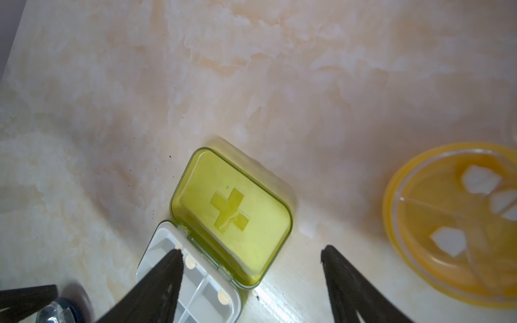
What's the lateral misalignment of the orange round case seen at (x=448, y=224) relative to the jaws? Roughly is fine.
11 centimeters to the right

